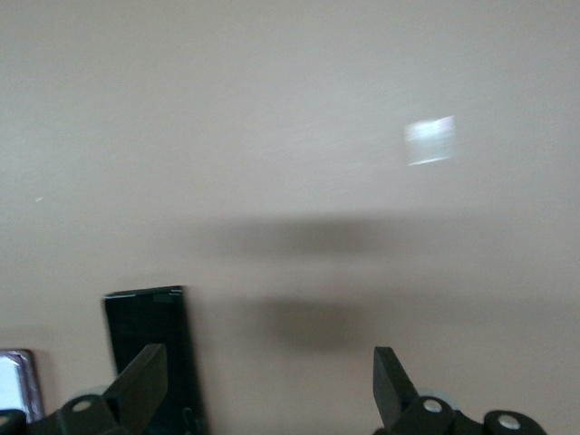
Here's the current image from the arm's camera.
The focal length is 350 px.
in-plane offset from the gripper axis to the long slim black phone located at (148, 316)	11.2 cm left, then 3.0 cm down
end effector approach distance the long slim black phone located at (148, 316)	12.9 cm
